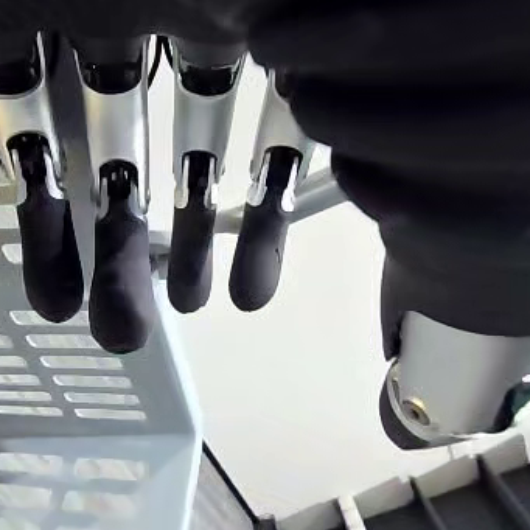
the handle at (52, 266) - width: 15 millimeters.
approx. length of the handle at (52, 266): 54 millimeters.
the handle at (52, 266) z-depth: 136 millimeters.
